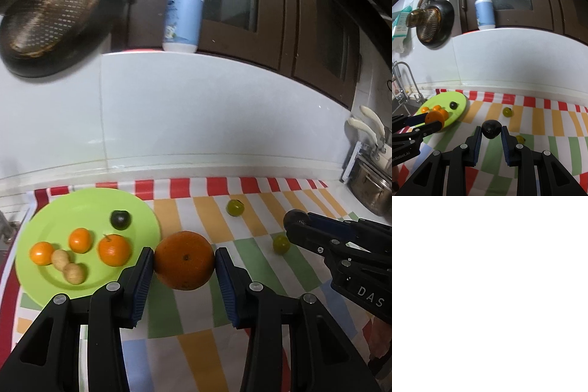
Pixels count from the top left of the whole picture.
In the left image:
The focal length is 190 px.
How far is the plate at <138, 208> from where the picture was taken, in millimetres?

approximately 267 millimetres

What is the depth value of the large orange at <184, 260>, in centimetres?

approximately 10.1 centimetres

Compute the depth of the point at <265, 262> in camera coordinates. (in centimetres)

approximately 23.4 centimetres

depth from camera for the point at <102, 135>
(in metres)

approximately 0.268 metres

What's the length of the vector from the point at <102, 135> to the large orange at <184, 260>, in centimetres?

approximately 26.1 centimetres

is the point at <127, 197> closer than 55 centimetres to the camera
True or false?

true

